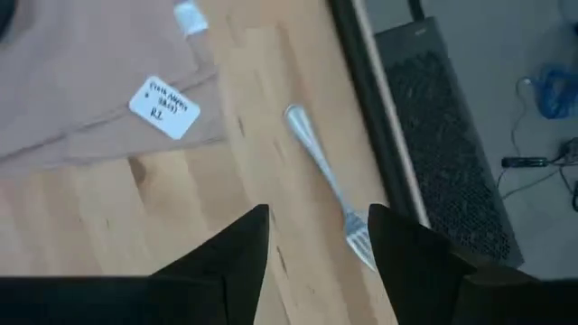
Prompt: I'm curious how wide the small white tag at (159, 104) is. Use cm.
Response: 3.5

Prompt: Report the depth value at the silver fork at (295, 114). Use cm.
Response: 28.9

